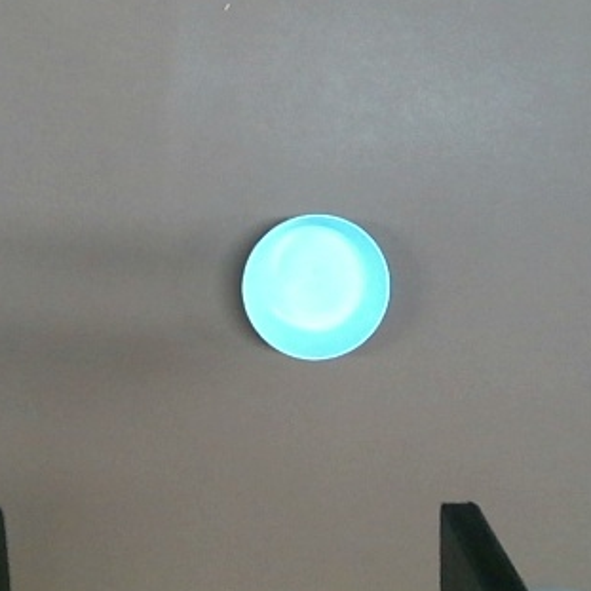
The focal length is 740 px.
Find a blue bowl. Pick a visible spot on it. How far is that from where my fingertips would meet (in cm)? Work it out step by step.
Where the fingertips would meet: pixel (224, 517), depth ≈ 16.4 cm
Blue bowl: pixel (316, 287), depth ≈ 62.5 cm
Ahead = object depth - fingertip depth = 62.5 - 16.4 = 46.1 cm
Right of the fingertips ≈ 4.8 cm
Down from the fingertips ≈ -2.8 cm
Straight-line distance = √(ahead² + right² + down²) = √(46.1² + 4.8² + (-2.8)²) = 46.4 cm
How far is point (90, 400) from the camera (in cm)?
65.4
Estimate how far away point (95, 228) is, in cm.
63.6
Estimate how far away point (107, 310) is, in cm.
64.5
